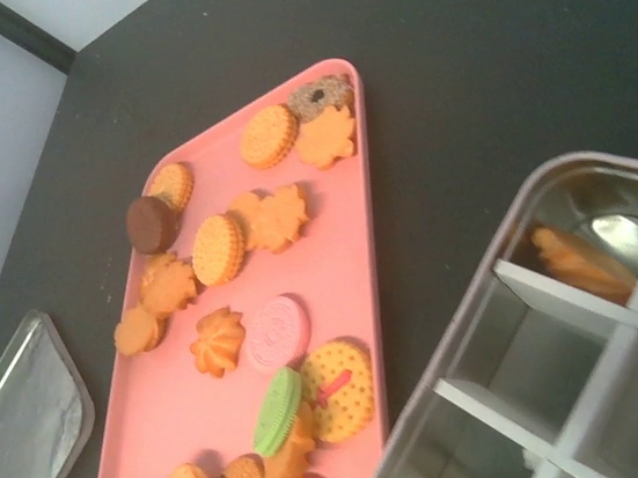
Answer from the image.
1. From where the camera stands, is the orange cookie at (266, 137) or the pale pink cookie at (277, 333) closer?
The pale pink cookie.
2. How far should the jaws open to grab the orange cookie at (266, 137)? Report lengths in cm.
Roughly 4.5 cm.
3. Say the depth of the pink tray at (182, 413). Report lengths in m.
Roughly 0.314 m.
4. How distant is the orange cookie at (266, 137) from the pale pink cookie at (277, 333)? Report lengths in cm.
Roughly 13.9 cm.
